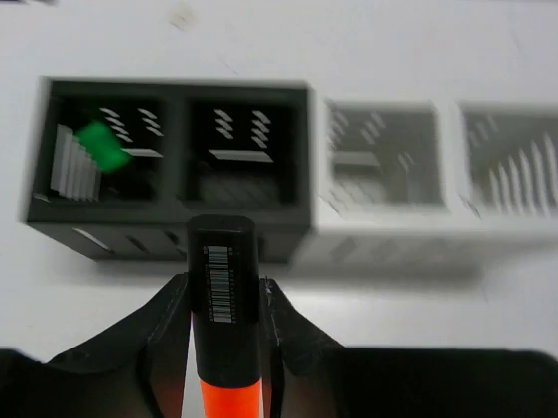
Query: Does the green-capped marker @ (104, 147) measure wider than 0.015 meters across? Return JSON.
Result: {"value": true}
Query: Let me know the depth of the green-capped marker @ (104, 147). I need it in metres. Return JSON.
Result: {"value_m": 0.306}
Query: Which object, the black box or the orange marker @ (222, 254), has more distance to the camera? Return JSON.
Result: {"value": "black box"}
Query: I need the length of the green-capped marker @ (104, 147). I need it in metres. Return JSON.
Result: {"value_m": 0.040}
